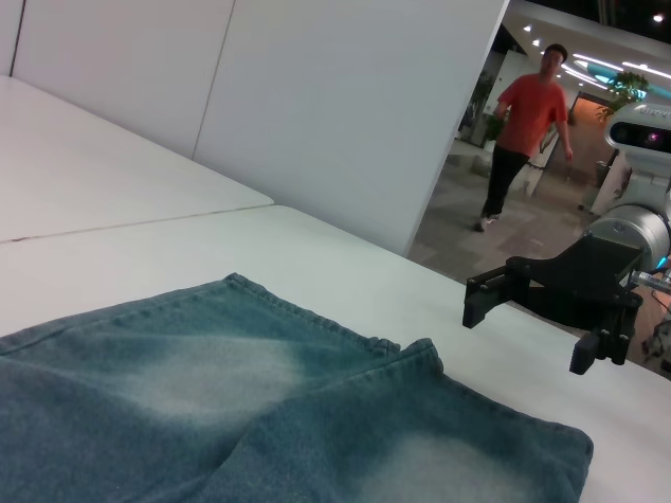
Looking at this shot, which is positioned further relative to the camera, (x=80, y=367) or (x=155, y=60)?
(x=155, y=60)

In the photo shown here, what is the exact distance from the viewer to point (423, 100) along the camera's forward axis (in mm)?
906

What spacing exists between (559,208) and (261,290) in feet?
20.29

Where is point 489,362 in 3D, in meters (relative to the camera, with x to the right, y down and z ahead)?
(0.154, 0.111, 0.649)

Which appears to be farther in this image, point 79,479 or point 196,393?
point 196,393

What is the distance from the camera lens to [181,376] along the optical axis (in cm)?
42.9

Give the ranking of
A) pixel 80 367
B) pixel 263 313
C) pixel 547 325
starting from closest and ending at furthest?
1. pixel 80 367
2. pixel 263 313
3. pixel 547 325

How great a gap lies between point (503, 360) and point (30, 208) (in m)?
0.50

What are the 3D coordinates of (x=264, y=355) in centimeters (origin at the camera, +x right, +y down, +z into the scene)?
(-5.5, 8.0, 49.6)

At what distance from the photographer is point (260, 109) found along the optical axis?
101.4cm

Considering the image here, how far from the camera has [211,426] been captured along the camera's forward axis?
38.4 cm

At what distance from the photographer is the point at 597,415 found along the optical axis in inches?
24.20

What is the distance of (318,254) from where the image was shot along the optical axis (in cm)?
80.2

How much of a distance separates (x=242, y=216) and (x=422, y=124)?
0.936 ft

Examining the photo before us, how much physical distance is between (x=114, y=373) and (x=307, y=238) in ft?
1.54

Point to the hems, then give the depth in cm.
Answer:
[400,347], 59.2 cm

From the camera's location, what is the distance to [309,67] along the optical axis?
971mm

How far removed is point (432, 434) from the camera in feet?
1.52

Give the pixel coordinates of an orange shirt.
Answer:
[527,104]
